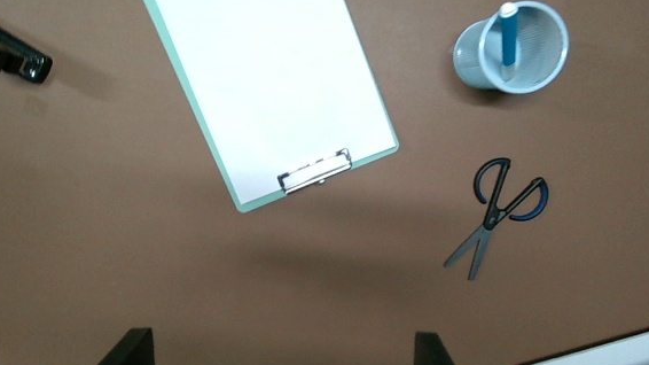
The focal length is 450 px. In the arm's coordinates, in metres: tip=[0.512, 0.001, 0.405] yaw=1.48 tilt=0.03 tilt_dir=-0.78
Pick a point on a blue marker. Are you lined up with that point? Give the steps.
Blue marker: pixel (508, 38)
Where the gripper would land: (312, 183)
Offset right in the picture ≈ 0.207 m
Offset up in the picture ≈ 0.161 m
Picture right, in the arm's axes = (cos(yaw), sin(yaw)) = (cos(1.48), sin(1.48)) = (0.091, 0.996)
Picture up, in the arm's axes = (-sin(yaw), cos(yaw)) = (-0.996, 0.091)
Move = offset right × picture right + offset up × picture up = 0.207 × (0.091, 0.996) + 0.161 × (-0.996, 0.091) = (-0.142, 0.221) m
New position = tip + move = (0.512, 0.001) + (-0.142, 0.221) = (0.370, 0.222) m
Distance to move = √((-0.142)² + 0.221²) = 0.263 m
Lined up (within 0.02 m)? 0.263 ≥ 0.02, so no
